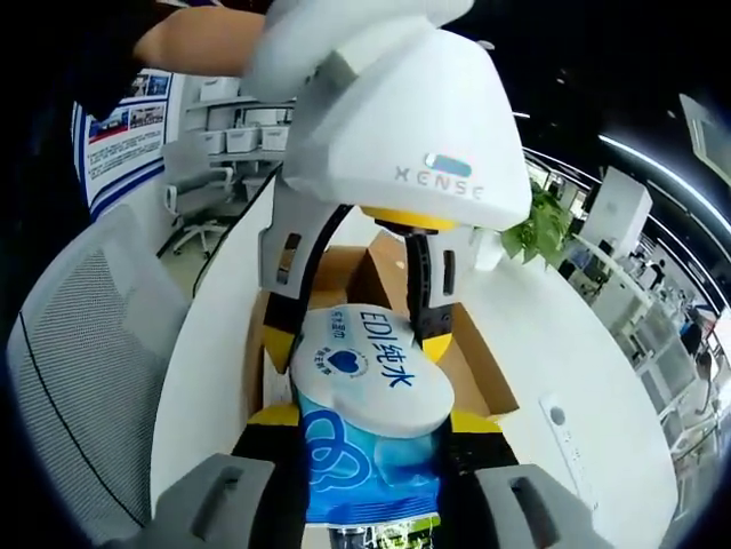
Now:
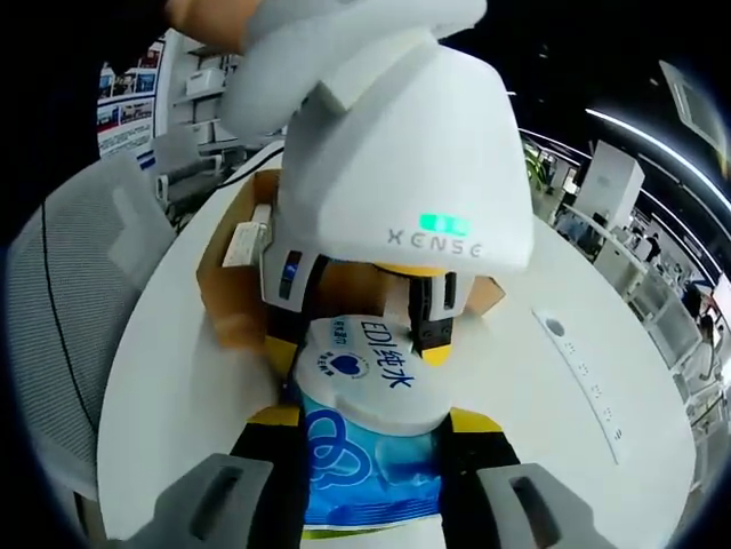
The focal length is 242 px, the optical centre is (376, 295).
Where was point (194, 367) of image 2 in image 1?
hidden
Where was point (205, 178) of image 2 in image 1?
[215, 192]
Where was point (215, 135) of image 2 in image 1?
[227, 146]
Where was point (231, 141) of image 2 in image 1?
[243, 153]
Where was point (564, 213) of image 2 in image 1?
[571, 239]
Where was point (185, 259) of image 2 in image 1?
[205, 344]
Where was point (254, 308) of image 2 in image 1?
hidden
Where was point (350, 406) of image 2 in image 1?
moved
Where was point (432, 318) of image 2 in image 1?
moved
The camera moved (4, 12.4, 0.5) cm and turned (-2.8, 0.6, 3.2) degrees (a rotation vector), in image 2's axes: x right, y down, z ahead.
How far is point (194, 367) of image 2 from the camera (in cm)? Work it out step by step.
Same point in image 1: hidden, so can't triangulate
Estimated depth ≈ 16.8 cm
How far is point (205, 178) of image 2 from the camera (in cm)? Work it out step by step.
Same point in image 1: (215, 192)
Lens distortion: too large to triangulate
Estimated depth ≈ 151.1 cm
